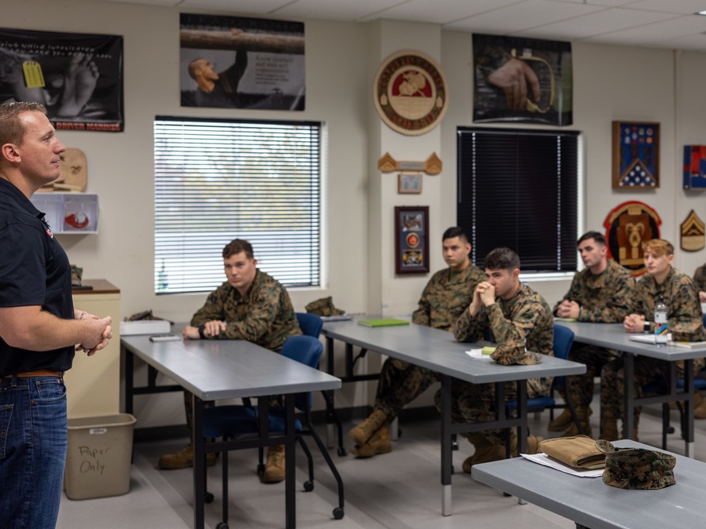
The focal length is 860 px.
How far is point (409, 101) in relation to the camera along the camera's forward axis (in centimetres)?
610

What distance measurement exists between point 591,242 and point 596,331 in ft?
2.69

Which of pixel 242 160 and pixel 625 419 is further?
pixel 242 160

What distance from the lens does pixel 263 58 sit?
5877mm

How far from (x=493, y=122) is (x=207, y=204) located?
229 cm

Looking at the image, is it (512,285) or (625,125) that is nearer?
(512,285)

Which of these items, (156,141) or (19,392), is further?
(156,141)

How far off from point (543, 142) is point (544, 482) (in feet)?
16.1

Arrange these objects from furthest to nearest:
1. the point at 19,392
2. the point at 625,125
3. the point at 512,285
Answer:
the point at 625,125 > the point at 512,285 > the point at 19,392

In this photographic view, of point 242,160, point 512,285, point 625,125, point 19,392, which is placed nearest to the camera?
point 19,392

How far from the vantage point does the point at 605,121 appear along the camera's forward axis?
23.2 feet

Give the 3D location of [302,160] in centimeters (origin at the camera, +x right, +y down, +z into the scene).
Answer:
(-37, -75, 617)

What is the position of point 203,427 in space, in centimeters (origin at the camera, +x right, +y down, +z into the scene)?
(-67, 74, 386)

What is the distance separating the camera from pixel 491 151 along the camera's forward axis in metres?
6.69

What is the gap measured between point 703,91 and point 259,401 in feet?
17.7

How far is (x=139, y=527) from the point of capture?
4.10 meters

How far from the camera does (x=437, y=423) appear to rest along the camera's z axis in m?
6.33

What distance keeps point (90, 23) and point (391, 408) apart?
10.2 feet

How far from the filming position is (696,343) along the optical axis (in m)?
4.79

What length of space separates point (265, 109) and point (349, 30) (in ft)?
2.86

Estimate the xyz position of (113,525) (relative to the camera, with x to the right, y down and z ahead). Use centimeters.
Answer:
(-116, 126, 413)

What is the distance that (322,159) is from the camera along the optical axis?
245 inches

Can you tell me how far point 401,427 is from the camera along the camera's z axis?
6164mm
